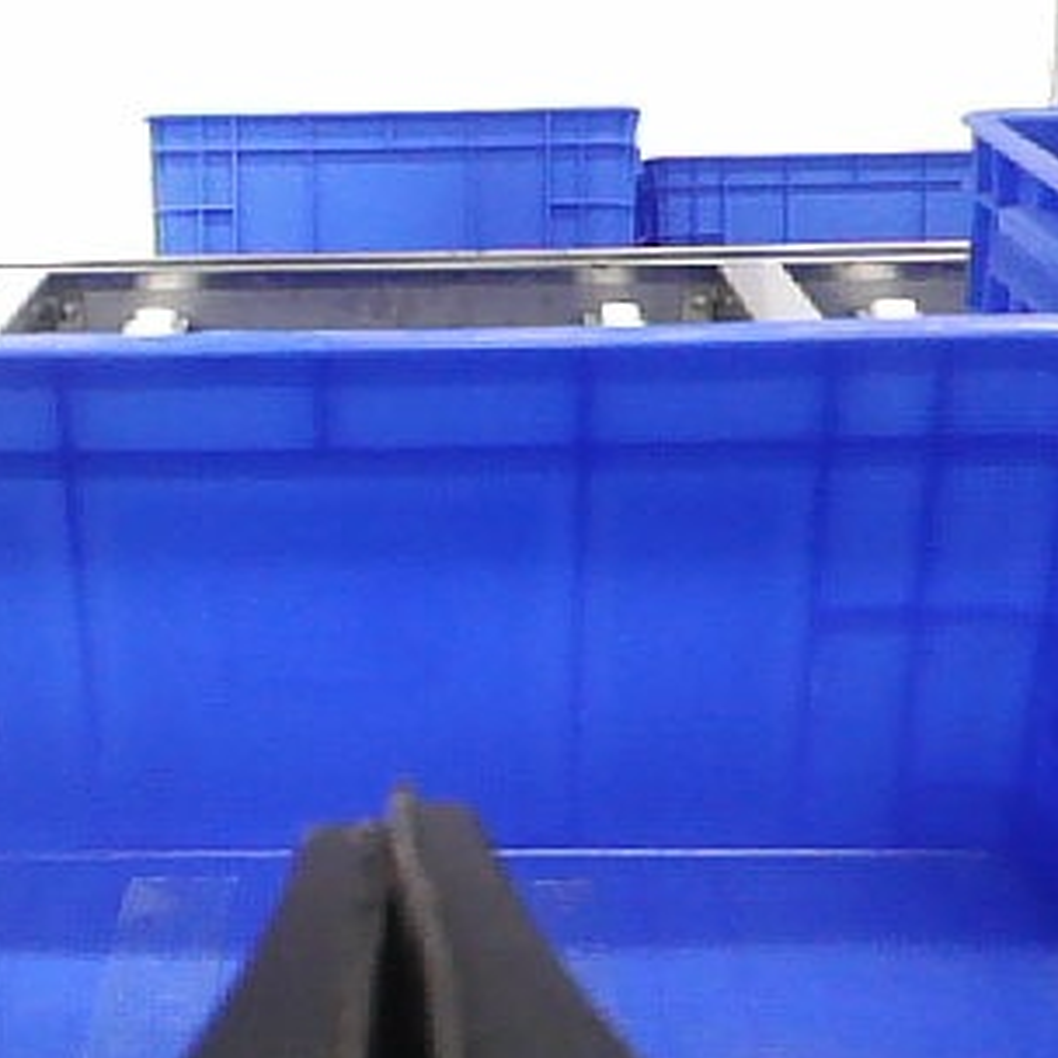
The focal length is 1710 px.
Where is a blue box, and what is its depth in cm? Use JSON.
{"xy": [697, 200], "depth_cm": 185.9}
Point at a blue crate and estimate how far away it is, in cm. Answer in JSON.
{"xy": [457, 182], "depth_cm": 151.9}
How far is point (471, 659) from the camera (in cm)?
48.2
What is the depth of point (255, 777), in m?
0.498
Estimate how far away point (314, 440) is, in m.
0.460
